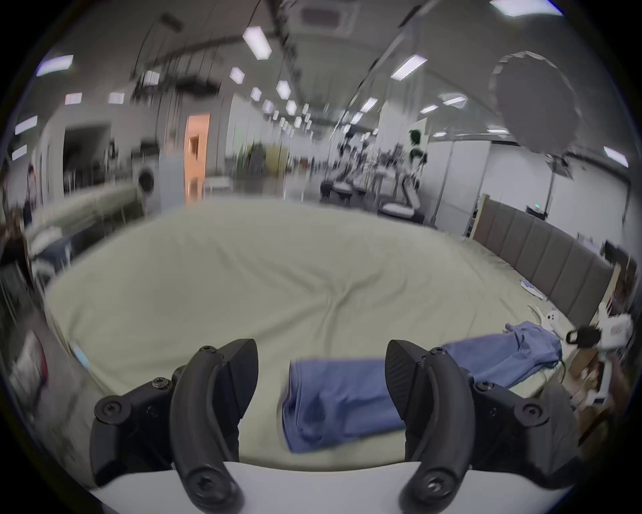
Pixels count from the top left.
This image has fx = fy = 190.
### Report the depth value at the surface at <413, 189>.
A: 2.56 m B: 0.57 m C: 1.20 m D: 0.27 m
A: 2.56 m

### Compute the norm of the vector from the surface at <219, 145> to the surface at <373, 100>.
A: 3.80 m B: 6.11 m C: 2.36 m D: 9.83 m
B: 6.11 m

### how far away is the surface at <401, 143> from the camera in this shot
A: 5.14 m B: 9.85 m
A: 5.14 m

### Between the surface at <415, 255> and the surface at <237, 223>, what's the distance?
A: 1.87 m B: 1.12 m C: 0.68 m D: 0.41 m
C: 0.68 m

### What distance is there between the surface at <459, 237> and the surface at <413, 189>?
A: 0.83 m B: 3.64 m C: 1.74 m D: 0.40 m
C: 1.74 m

